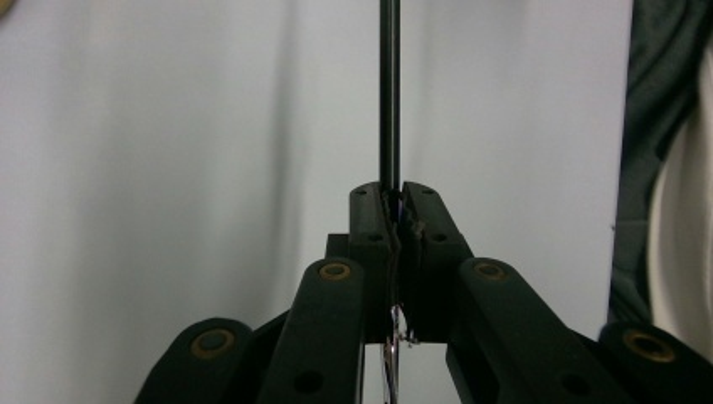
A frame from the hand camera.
depth to the rod located at (x=389, y=93) ... 8.8 centimeters
depth to the point at (x=375, y=313) ... 7.6 centimeters
depth to the point at (x=31, y=223) ... 17.0 centimeters
depth to the point at (x=93, y=76) ... 17.3 centimeters
